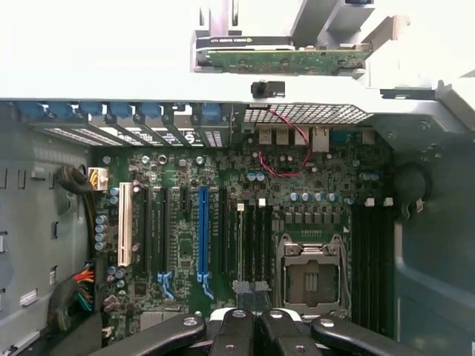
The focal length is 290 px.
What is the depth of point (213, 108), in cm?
19.7
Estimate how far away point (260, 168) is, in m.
0.317
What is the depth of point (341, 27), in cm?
33.1
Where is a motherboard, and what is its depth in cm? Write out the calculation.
Position in the image: (203, 233)
Edges: (95, 245), (351, 221)
Size in pixels = √((351 − 95)² + (245 − 221)²) = 257 px
Real size ≈ 27.3 cm
Distance from the camera = focal length × real size ÷ size in pixels = 290 × 27.3 ÷ 257 = 30.8 cm
